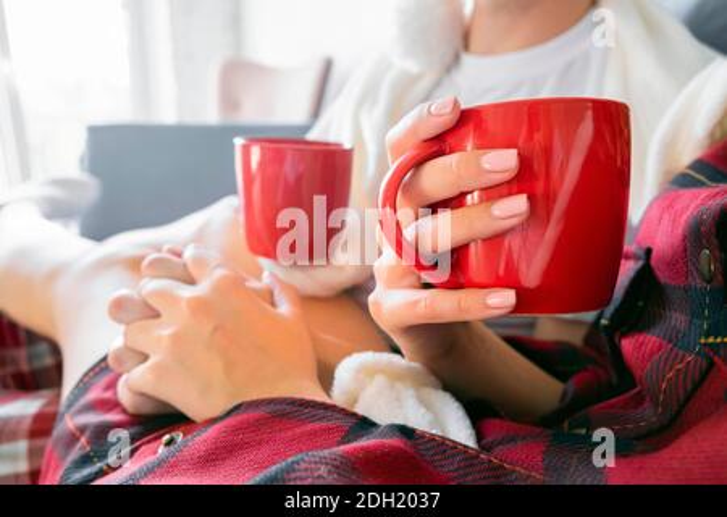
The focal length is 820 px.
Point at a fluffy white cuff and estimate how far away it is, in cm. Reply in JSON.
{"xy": [399, 396], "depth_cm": 43.2}
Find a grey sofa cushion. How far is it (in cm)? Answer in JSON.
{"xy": [162, 172], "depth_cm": 88.5}
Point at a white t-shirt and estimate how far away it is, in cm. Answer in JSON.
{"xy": [530, 81], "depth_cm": 62.4}
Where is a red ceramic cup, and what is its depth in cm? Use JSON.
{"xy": [554, 193], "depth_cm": 35.1}
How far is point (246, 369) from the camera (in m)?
0.459
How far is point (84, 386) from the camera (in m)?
0.498
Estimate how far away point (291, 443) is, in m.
0.392
